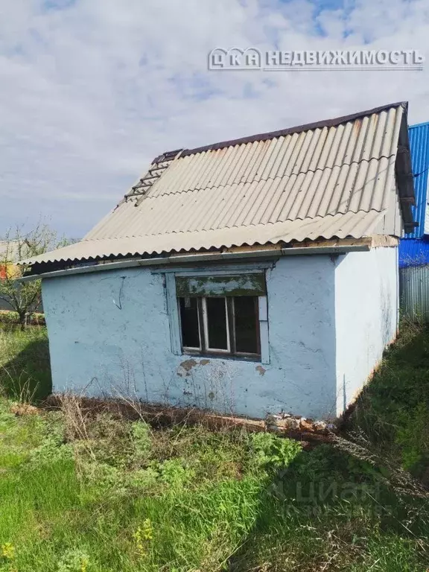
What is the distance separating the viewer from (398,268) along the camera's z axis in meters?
10.2

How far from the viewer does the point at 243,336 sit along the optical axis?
5.94m

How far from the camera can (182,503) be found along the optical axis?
4.08 metres

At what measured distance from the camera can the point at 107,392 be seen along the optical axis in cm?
718

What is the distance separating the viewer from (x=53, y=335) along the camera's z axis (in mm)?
7734

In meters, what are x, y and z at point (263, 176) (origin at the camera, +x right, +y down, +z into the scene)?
(1.05, -2.35, 8.05)

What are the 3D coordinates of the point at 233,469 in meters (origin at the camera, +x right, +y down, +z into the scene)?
(0.24, 2.31, 4.73)

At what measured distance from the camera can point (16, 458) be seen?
5.61 m

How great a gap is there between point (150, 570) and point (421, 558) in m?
2.28

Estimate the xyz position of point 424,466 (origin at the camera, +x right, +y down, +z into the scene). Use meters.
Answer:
(2.38, 2.04, 4.25)

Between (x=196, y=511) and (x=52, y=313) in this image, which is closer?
(x=196, y=511)

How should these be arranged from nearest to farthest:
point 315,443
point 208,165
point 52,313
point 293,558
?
point 293,558 → point 315,443 → point 52,313 → point 208,165

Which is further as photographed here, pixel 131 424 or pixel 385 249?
pixel 385 249

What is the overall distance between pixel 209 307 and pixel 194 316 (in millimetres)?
377

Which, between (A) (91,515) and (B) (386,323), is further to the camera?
(B) (386,323)

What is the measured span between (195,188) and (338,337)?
5.21 m

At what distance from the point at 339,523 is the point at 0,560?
325 centimetres

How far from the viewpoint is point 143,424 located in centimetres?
587

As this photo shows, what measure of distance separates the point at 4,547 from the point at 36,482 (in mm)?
1382

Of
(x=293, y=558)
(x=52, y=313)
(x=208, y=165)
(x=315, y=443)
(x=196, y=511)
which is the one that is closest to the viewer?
(x=293, y=558)

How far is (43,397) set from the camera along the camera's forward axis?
320 inches

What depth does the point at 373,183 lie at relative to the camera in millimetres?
6246

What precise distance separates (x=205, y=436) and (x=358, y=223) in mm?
3769
